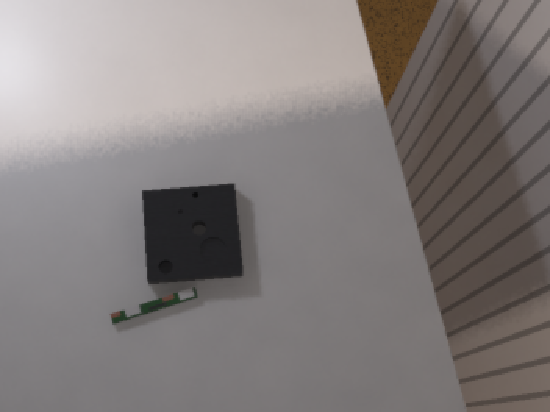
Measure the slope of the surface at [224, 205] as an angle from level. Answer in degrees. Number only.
0

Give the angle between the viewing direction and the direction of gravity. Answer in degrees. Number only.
17

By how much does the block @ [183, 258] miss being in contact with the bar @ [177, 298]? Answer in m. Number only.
0.01

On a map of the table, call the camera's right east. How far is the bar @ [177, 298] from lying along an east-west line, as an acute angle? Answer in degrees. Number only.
19

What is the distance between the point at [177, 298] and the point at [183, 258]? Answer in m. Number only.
0.05

